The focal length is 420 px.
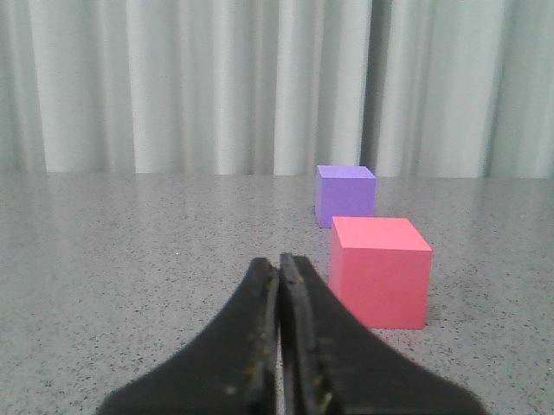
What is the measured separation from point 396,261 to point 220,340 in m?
0.226

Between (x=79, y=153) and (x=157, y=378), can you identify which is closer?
(x=157, y=378)

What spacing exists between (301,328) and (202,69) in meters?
0.648

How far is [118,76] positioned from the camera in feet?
2.246

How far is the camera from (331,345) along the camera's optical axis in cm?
7.2

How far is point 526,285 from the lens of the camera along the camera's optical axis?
0.360 metres

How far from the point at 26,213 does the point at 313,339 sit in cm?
52.8

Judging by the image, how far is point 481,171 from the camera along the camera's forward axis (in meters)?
0.724

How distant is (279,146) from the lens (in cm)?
70.0

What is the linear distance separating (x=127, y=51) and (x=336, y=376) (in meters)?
0.692

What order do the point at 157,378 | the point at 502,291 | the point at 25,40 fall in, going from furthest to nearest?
1. the point at 25,40
2. the point at 502,291
3. the point at 157,378

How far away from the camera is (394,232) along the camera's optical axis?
1.009ft

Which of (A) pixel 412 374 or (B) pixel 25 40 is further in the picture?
(B) pixel 25 40

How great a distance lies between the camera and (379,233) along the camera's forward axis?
305mm

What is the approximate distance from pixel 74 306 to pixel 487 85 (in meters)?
0.657

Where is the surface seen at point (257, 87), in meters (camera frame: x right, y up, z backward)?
(-0.033, 0.166, -0.701)

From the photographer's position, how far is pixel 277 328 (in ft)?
0.345

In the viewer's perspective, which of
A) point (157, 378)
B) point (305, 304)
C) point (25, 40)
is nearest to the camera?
point (157, 378)

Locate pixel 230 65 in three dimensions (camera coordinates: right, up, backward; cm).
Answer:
(-7.3, 19.2, -66.4)

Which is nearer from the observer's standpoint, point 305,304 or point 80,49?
point 305,304

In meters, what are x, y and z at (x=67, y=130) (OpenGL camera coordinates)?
(-0.340, 0.093, -0.691)

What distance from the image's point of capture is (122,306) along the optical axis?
1.041ft

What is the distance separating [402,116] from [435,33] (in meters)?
0.140
